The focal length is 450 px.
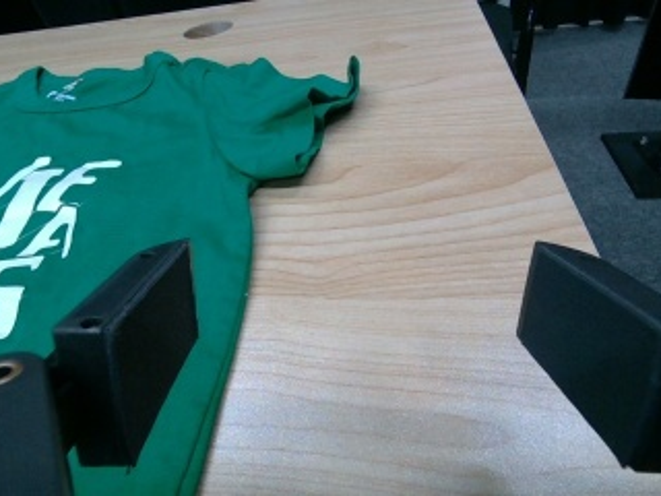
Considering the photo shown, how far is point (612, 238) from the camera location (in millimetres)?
1062

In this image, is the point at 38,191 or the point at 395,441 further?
the point at 38,191

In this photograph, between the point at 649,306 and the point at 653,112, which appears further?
the point at 653,112

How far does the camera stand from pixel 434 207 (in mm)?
194

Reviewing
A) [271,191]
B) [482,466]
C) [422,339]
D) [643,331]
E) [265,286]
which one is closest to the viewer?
[643,331]

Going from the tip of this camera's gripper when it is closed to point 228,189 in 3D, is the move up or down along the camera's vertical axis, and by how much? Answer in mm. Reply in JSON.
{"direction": "up", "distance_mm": 35}

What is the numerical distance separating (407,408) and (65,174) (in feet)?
0.752

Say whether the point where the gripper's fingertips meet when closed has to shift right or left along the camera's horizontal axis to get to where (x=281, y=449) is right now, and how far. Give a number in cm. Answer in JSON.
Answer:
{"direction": "left", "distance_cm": 1.8}

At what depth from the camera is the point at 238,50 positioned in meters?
0.376

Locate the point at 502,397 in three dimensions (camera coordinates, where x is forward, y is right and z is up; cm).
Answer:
(12.9, 4.9, -4.3)

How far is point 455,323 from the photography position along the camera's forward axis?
0.150m

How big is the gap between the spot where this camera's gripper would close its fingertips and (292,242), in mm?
79

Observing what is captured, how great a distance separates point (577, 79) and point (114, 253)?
1.858 meters

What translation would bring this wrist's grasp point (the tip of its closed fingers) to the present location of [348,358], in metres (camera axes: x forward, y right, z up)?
(0.032, 0.001, -0.029)

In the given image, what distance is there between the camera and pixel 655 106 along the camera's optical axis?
1.452 metres

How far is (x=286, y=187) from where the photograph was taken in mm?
219

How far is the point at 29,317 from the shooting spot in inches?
6.75

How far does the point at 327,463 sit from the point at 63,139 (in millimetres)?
275

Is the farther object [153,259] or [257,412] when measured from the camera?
[257,412]

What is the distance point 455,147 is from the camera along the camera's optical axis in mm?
226

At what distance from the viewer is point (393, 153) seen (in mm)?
229

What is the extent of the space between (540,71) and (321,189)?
1829 mm

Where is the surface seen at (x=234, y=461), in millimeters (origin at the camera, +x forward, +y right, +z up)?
(124, -27, -60)

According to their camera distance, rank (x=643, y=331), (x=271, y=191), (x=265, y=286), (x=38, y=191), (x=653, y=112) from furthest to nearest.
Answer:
(x=653, y=112), (x=38, y=191), (x=271, y=191), (x=265, y=286), (x=643, y=331)

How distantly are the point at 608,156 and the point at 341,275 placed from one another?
139.3 cm

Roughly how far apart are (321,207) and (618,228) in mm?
1118

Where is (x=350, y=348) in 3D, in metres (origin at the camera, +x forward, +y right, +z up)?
(0.147, 0.006, -0.033)
